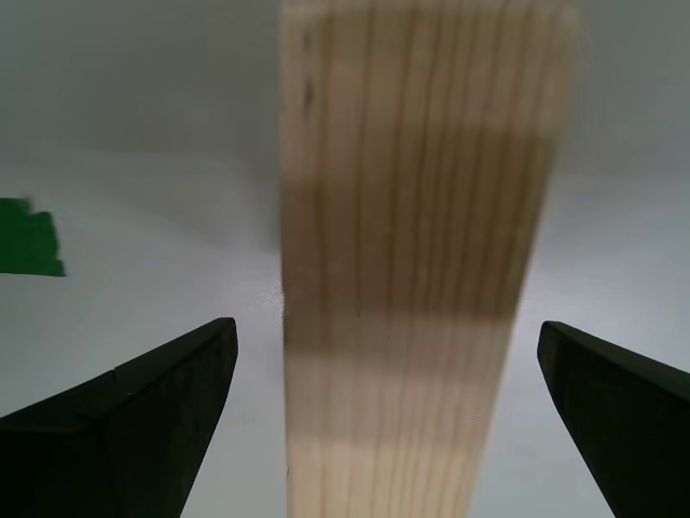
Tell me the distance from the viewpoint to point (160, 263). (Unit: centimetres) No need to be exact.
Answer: 14cm
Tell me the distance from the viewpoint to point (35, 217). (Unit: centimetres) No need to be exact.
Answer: 13cm
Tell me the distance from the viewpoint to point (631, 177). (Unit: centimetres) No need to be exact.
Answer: 12cm
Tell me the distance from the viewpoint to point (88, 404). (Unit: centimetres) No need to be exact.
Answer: 6cm
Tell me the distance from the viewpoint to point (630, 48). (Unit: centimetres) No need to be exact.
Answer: 11cm
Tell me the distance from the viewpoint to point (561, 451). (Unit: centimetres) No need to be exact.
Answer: 16cm
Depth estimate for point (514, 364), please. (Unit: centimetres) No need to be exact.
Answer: 15cm
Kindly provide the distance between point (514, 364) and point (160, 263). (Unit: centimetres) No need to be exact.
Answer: 13cm
